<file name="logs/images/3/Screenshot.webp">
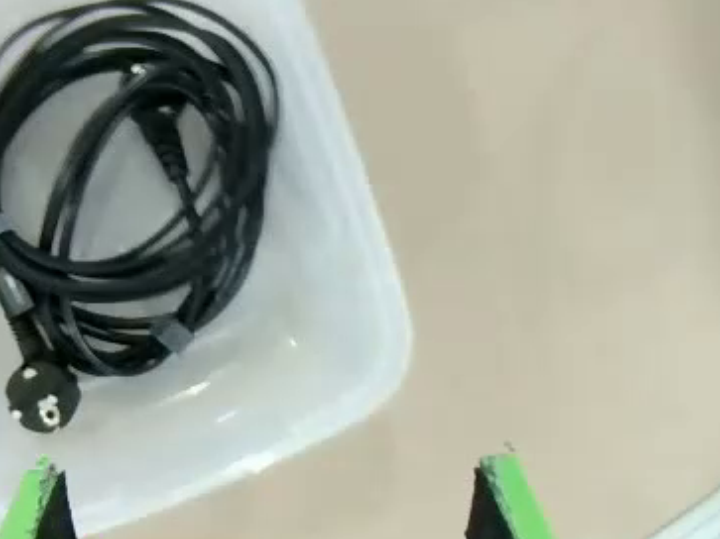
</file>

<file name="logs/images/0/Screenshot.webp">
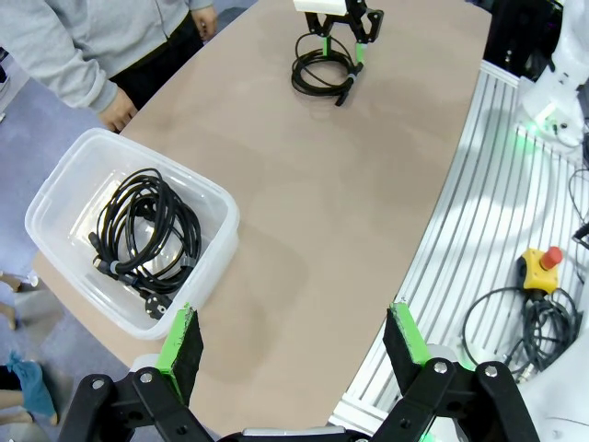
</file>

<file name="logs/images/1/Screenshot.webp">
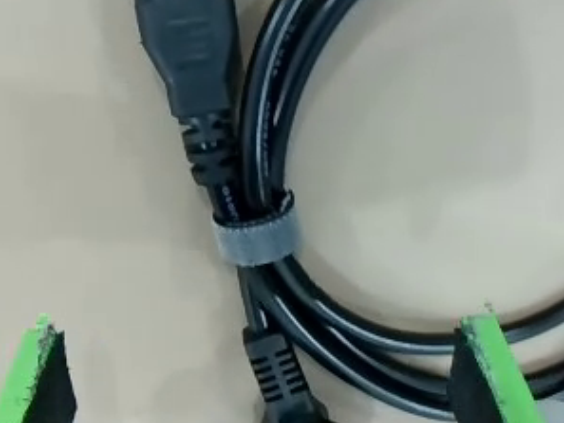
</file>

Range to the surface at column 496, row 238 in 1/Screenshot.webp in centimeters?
19.1
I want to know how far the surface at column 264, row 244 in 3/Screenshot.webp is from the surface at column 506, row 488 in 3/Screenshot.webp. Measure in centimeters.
28.9
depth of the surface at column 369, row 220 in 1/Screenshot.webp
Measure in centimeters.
18.3
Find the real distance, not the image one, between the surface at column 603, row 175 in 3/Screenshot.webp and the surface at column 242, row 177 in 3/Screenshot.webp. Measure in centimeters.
27.5
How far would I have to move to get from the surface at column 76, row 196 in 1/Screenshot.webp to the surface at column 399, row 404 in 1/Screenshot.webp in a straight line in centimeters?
10.8
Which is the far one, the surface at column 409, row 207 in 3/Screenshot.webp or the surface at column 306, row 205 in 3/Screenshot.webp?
surface at column 409, row 207 in 3/Screenshot.webp
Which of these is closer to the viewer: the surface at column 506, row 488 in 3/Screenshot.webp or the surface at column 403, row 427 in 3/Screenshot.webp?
surface at column 506, row 488 in 3/Screenshot.webp
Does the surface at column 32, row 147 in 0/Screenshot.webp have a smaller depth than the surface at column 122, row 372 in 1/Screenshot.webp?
No.
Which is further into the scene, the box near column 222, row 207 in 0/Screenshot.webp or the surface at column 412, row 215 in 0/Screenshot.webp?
surface at column 412, row 215 in 0/Screenshot.webp
